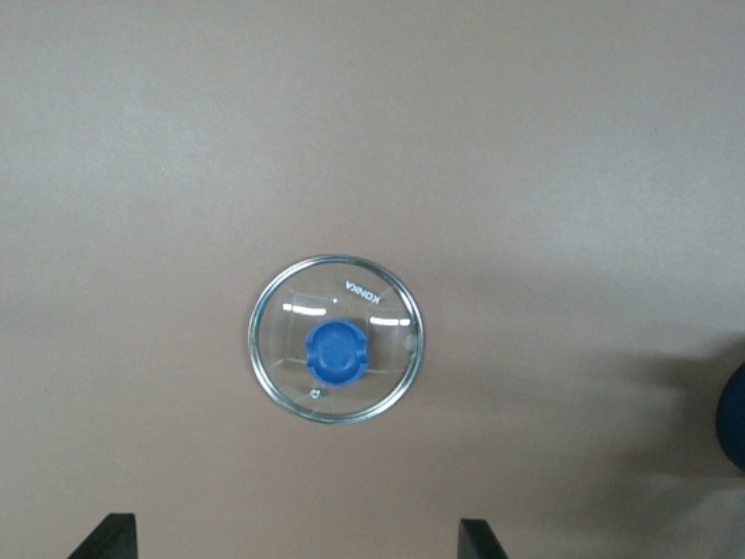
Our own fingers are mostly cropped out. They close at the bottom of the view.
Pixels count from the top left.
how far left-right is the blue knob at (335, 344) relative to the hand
From here, 0.5 in to the right.
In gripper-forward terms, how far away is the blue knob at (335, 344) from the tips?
13.3 in.
